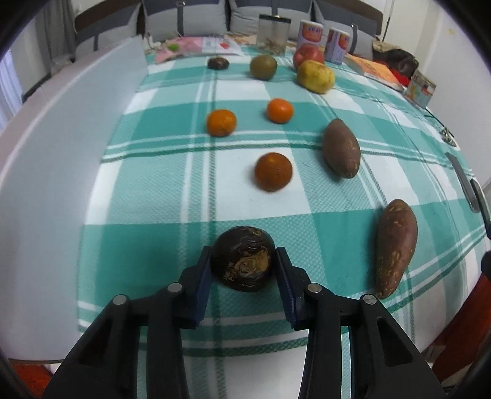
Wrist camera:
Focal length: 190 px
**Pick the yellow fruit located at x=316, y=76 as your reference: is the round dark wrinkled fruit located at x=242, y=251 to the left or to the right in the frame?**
left

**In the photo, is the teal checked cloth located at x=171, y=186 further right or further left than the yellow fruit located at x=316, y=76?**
left

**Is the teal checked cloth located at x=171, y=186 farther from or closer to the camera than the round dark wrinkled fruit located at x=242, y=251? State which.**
farther

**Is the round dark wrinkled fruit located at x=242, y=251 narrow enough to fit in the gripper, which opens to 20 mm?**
no

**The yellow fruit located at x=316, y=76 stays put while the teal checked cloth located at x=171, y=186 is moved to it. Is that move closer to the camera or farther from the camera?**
farther

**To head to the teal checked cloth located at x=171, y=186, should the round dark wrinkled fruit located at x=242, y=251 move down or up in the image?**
up

